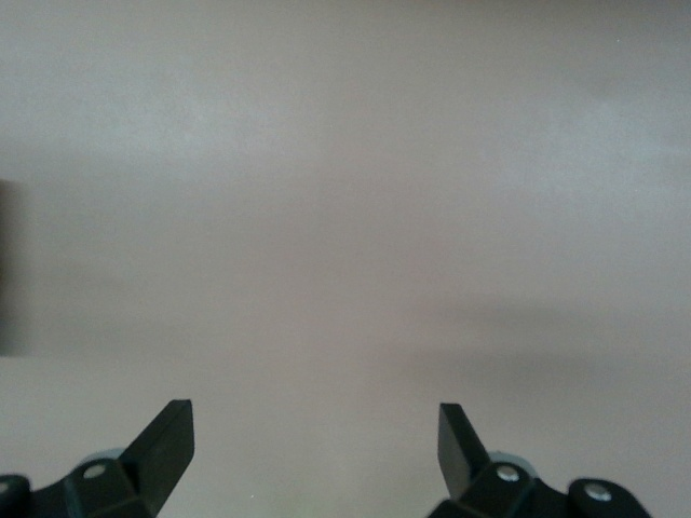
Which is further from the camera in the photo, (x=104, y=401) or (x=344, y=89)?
(x=104, y=401)

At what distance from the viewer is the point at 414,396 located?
0.606 meters

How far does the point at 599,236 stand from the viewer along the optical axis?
1.864ft

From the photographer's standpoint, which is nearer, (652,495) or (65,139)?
(65,139)

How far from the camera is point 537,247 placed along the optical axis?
571 mm

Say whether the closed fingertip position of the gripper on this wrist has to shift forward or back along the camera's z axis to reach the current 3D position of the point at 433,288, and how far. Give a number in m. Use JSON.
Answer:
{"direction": "forward", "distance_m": 0.418}

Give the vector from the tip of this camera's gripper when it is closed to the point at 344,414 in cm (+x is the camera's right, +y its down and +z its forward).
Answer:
(0.6, 16.6, 44.7)

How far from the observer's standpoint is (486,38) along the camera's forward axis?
532 millimetres

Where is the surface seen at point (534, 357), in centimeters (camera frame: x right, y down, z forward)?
(26.7, 13.9, 59.5)

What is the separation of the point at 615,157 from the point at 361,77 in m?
0.355

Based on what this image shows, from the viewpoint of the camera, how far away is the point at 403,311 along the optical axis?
1.924 feet

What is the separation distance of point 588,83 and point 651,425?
49.7 cm

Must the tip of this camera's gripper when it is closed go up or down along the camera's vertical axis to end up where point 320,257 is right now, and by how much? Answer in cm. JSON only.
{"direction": "up", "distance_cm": 6.4}

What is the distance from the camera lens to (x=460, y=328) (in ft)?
1.934

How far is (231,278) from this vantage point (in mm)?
582

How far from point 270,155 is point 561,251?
41.8 centimetres

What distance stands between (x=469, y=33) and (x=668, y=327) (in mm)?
491

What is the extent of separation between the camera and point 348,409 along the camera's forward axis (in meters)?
0.610

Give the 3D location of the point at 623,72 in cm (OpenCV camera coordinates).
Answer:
(35.7, -24.4, 53.6)

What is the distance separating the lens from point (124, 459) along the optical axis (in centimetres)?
11.4

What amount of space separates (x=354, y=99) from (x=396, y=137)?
0.074m

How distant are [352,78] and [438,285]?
30.0cm

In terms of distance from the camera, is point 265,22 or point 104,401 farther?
point 104,401

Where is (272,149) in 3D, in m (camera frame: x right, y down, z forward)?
(-0.101, -0.148, 0.555)

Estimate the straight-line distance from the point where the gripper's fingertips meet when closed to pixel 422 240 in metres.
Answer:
0.432
